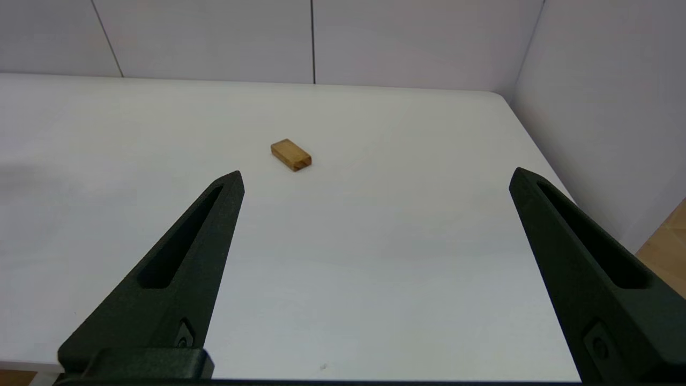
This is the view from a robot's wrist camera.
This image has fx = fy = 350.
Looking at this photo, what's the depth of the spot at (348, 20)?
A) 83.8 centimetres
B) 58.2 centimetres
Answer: B
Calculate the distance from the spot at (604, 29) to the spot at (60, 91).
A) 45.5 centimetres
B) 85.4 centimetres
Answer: B
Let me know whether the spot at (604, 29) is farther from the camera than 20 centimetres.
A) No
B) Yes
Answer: B
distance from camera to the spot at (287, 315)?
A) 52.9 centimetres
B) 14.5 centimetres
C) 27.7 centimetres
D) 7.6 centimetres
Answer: C
